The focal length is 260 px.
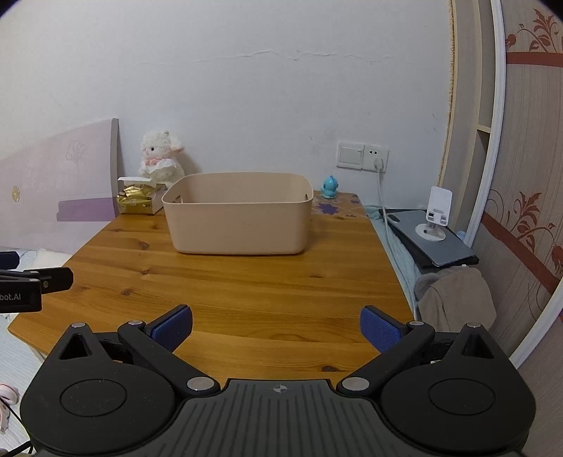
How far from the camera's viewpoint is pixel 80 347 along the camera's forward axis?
0.069 metres

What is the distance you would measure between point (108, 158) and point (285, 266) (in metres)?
0.776

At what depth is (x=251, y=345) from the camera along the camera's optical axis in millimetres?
340

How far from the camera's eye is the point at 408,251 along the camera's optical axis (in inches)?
26.75

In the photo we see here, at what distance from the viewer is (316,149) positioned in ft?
2.677

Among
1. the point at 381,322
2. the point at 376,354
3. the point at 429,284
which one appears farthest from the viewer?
the point at 429,284

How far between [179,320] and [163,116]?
2.907 ft

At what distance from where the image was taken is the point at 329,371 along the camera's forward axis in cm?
30.5

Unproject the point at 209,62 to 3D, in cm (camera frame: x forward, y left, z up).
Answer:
(66.7, 23.2, 58.9)

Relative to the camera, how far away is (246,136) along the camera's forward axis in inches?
31.58

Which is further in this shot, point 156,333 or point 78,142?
point 78,142

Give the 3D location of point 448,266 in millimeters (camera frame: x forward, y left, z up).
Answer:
(602, -445, -53)

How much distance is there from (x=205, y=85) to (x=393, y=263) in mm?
784

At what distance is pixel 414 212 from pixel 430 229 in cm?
12.6

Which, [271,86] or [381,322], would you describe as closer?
[381,322]

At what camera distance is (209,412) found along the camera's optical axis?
0.153 ft

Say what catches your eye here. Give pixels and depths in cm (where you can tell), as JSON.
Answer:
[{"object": "white plush lamb", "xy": [160, 155], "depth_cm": 73.2}, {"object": "cable", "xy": [385, 218]}, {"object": "gold tissue pack", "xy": [137, 200], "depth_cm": 67.5}, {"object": "brown cloth", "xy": [454, 295], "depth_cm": 53.8}, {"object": "white stand", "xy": [435, 234], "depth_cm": 70.4}, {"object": "beige plastic bin", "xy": [239, 214], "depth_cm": 46.1}]

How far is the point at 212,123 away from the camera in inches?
30.71
